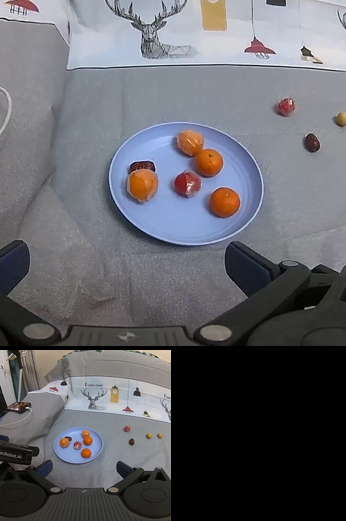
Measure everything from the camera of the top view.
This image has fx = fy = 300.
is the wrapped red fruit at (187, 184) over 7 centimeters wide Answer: No
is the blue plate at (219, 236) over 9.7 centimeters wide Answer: Yes
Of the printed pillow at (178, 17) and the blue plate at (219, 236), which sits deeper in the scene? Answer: printed pillow
